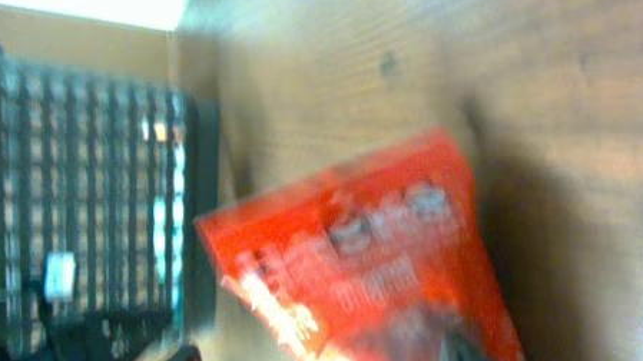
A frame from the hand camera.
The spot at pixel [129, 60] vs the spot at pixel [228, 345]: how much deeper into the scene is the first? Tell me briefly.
Estimated 386 millimetres.

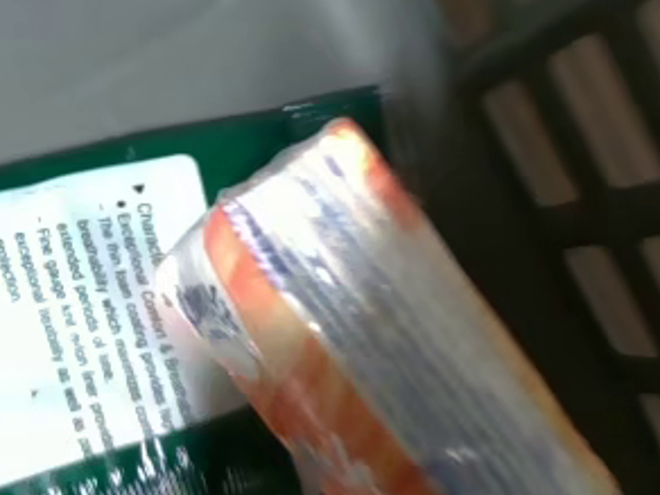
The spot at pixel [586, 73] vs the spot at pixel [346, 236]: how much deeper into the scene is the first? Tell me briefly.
Estimated 21 millimetres.

